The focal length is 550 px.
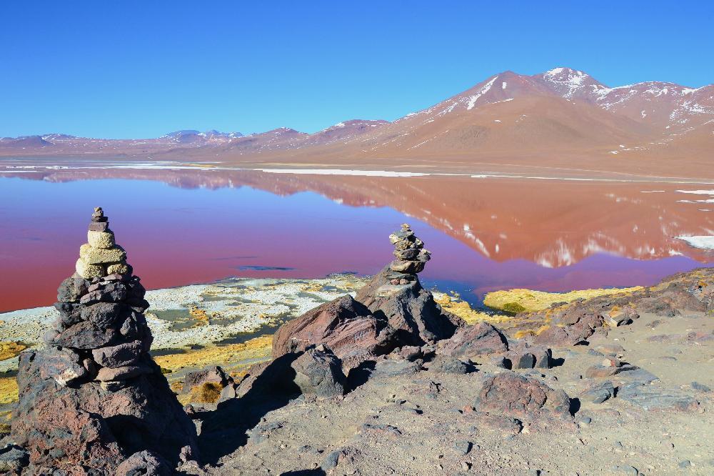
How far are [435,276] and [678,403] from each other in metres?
16.3

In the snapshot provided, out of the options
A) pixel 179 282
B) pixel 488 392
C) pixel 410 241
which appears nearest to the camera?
pixel 488 392

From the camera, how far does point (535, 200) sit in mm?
48844

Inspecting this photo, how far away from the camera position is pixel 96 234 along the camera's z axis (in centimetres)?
625

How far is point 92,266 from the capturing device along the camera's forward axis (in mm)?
6309

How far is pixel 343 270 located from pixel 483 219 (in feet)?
59.3

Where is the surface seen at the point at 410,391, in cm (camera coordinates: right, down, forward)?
(80, 227, 809)

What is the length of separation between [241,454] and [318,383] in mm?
1821

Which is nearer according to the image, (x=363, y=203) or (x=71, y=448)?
(x=71, y=448)

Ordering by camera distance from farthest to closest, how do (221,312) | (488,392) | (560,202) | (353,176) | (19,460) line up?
(353,176), (560,202), (221,312), (488,392), (19,460)

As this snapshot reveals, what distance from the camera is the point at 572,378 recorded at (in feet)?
27.7

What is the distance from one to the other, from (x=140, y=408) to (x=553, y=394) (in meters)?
5.15

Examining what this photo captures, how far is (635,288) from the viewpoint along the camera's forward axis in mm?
19781

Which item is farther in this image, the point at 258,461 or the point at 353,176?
the point at 353,176

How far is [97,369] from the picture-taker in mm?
6152

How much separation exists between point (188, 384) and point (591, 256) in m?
23.2

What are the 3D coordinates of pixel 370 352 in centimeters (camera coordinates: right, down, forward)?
(25, 206, 983)

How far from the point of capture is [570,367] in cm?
895

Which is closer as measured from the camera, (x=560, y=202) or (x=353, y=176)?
(x=560, y=202)

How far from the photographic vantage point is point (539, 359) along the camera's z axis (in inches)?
356

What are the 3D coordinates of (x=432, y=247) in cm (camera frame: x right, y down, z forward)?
(406, 52, 2938)

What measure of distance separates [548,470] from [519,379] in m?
1.77

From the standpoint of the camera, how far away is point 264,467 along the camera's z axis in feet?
20.3
